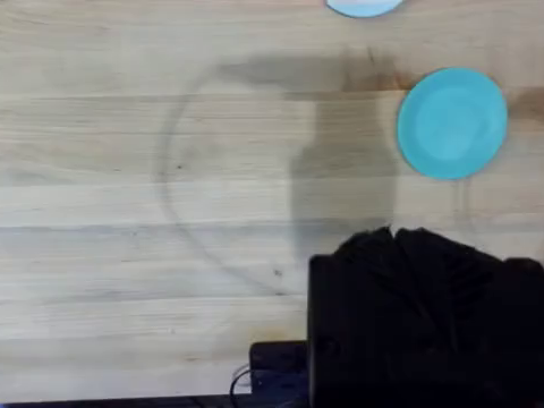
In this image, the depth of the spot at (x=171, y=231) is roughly 0.474 m.
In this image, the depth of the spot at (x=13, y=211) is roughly 0.477 m.
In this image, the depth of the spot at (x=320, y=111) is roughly 0.435 m.
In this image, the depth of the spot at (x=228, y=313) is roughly 0.493 m.
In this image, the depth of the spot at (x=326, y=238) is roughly 0.466 m.
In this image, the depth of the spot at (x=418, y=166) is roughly 0.436 m.
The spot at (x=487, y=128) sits 0.423 m from the camera.
